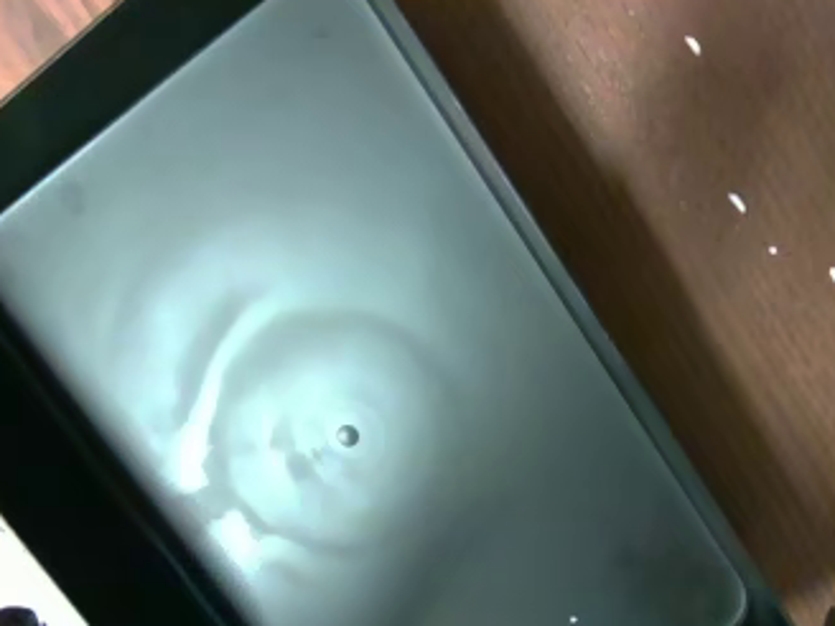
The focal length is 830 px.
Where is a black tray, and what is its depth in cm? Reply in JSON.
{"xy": [225, 319], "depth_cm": 27.0}
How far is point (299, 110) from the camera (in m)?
0.249
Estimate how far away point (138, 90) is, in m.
0.250
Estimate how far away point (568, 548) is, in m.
0.274
